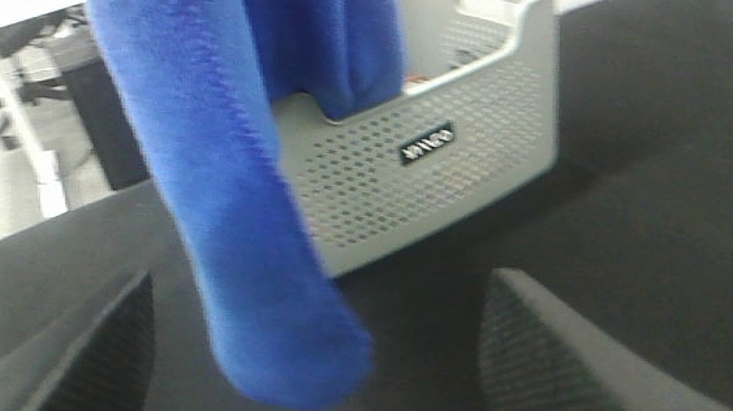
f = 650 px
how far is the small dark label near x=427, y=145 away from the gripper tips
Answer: 385 mm
